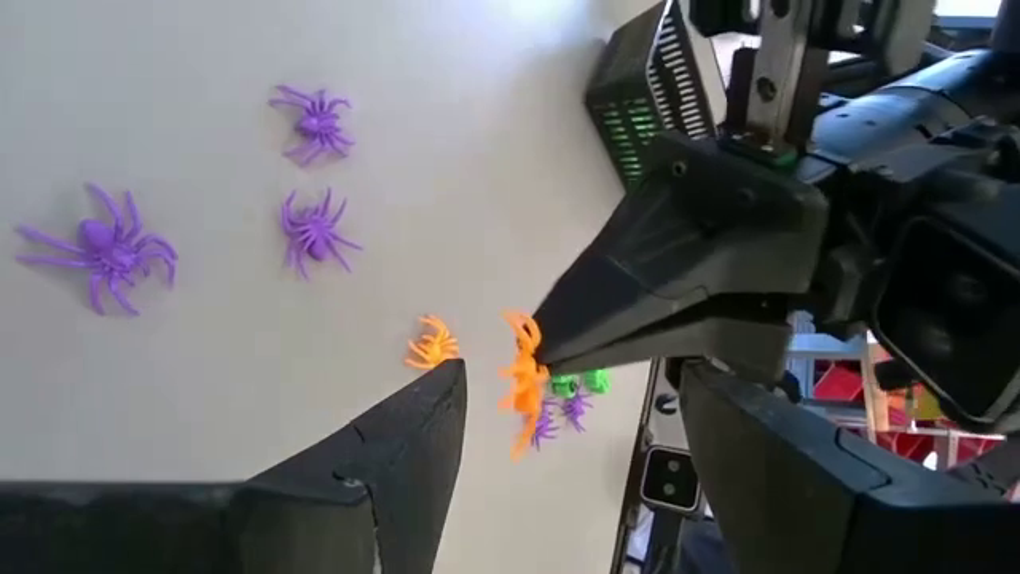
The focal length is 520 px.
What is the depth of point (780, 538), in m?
0.072
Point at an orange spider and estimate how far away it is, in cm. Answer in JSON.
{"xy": [440, 345], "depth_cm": 24.2}
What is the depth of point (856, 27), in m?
0.120
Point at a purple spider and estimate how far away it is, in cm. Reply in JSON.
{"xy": [112, 252], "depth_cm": 13.9}
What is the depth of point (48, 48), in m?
0.130
